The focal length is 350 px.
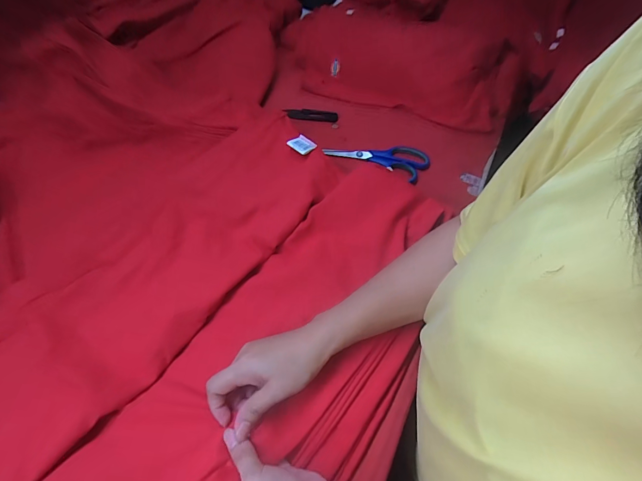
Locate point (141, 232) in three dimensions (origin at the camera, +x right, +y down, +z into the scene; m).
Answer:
(-0.232, -0.010, 0.446)

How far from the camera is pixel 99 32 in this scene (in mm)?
552

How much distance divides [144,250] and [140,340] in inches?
4.41

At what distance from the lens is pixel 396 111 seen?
618mm

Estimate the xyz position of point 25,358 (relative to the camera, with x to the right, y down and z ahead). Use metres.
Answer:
(-0.307, 0.122, 0.359)

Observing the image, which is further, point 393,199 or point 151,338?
point 393,199

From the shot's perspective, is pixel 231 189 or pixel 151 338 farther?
pixel 231 189

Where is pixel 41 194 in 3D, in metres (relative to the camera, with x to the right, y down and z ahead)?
(-0.399, -0.065, 0.493)

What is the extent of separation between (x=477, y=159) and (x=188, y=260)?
0.508 metres

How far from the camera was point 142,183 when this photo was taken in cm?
49.7

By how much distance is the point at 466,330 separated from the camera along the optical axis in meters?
0.230

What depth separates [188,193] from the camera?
475 millimetres

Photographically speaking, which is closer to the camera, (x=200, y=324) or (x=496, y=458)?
(x=496, y=458)

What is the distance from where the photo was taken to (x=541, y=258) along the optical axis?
19.5 cm

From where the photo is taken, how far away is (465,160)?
0.619 metres

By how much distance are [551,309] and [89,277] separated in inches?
17.86

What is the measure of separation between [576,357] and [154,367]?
37.1 centimetres

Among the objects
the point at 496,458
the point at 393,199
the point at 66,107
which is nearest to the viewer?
the point at 496,458

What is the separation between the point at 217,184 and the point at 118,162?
0.549 feet

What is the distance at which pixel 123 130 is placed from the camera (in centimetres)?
52.6

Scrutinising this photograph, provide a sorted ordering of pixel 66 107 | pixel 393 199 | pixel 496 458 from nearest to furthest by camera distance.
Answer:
pixel 496 458 → pixel 393 199 → pixel 66 107

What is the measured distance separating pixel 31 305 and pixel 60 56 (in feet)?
1.202

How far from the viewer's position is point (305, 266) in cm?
43.0
